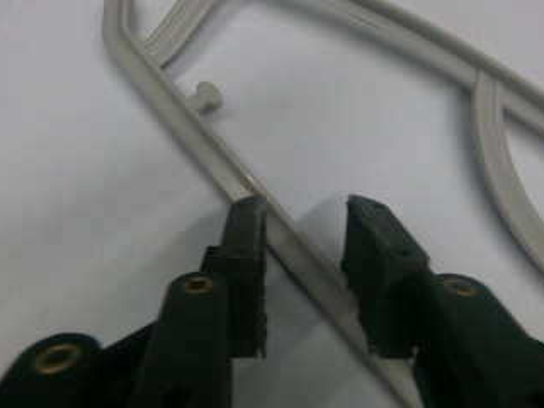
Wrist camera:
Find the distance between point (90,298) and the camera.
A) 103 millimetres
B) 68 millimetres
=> A) 103 millimetres
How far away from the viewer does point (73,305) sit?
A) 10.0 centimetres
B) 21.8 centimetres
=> A) 10.0 centimetres
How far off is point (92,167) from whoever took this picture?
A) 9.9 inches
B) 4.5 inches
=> B) 4.5 inches
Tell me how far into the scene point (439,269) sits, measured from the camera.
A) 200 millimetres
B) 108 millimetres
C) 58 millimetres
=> B) 108 millimetres
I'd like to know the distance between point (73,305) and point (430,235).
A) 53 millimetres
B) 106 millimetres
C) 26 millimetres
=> B) 106 millimetres
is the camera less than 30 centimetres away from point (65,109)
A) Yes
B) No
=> A) Yes
